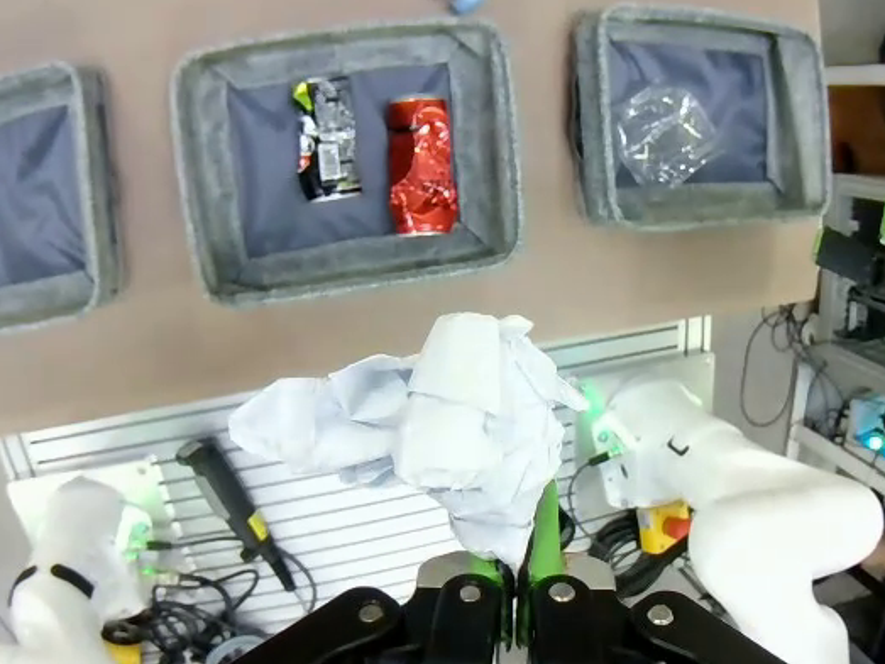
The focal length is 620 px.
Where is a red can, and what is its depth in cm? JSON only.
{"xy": [418, 121], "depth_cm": 50.2}
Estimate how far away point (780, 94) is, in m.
0.613
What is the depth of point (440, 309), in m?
0.620
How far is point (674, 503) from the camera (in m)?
0.903
